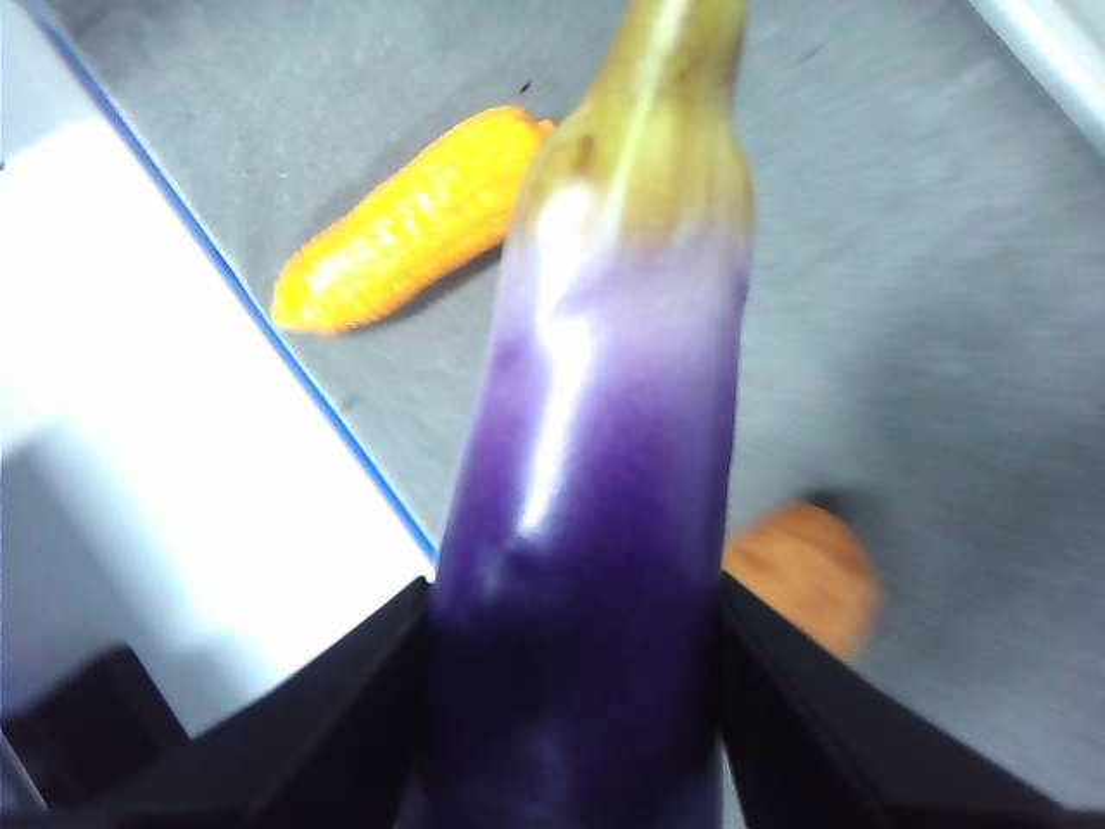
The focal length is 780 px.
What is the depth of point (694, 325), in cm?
9.4
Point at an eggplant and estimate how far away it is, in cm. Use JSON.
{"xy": [574, 617], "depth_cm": 8.7}
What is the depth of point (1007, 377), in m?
0.309
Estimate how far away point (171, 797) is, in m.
0.068
